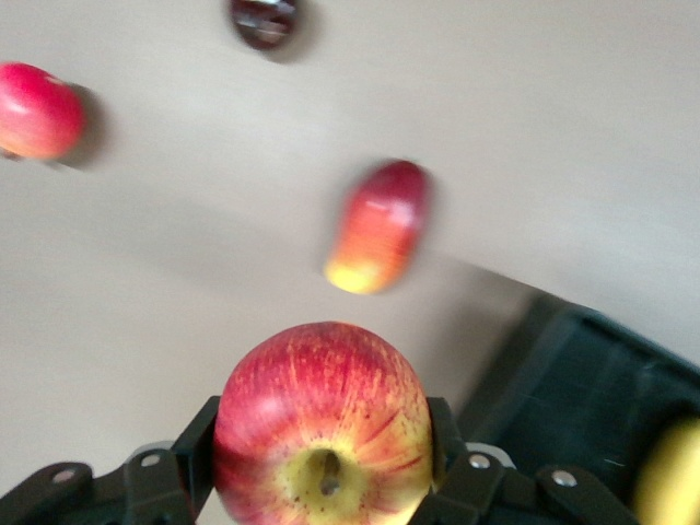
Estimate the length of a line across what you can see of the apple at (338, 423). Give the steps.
Physical size ≈ 6.8 cm
Edges: (216, 423), (430, 423)
Apparent size = 430 − 216 = 214 px
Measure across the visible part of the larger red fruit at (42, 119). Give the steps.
Physical size ≈ 7.4 cm
Edges: (42, 70), (42, 158)
Apparent size = 158 − 70 = 88 px
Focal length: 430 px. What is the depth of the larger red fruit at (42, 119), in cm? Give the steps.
Distance = focal length × physical size ÷ apparent size = 430 × 7.4 ÷ 88 = 36.2 cm
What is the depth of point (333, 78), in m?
0.374
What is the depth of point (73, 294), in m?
0.450
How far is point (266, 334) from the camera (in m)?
0.425
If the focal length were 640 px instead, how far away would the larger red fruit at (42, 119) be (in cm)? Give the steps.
Distance = focal length × physical size ÷ apparent size = 640 × 7.4 ÷ 88 = 53.8 cm
